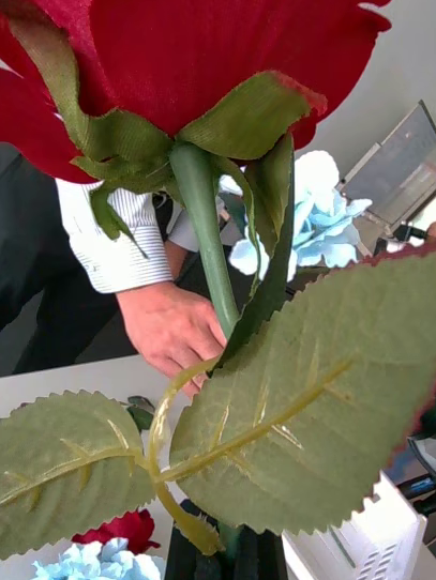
Can you tell how far pixel <431, 150> is from the camera (cm)? -> 420
How much further from the lens than pixel <407, 69> is pixel <410, 125> (cm)? -> 51
How far is pixel <367, 79> from where the picture was taken (cm)? -> 286
I'd like the distance from the camera to pixel <415, 33>. Answer in cm. -> 281
i need the depth for pixel <382, 63>
Answer in cm. -> 284
I'd like the distance from the camera to pixel <415, 41>. Answer in cm. -> 286
